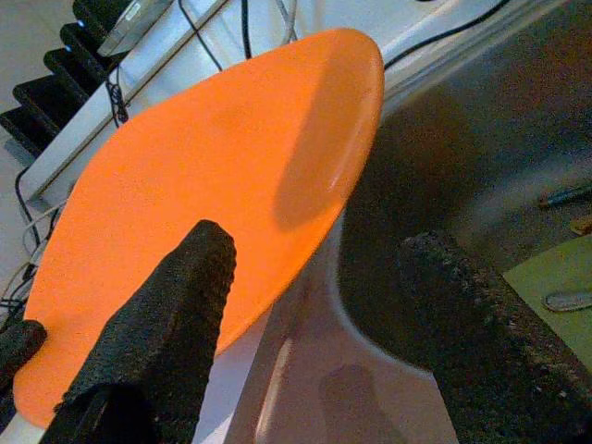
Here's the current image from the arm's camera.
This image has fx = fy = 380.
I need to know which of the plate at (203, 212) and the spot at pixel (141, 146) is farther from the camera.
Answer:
spot at pixel (141, 146)
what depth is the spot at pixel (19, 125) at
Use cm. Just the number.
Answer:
73.5
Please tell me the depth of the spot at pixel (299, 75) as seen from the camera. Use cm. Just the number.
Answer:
20.7
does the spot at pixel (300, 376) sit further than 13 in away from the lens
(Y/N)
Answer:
N.
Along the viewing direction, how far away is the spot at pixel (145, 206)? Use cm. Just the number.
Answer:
23.5
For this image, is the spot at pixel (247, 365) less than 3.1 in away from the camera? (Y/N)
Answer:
N.
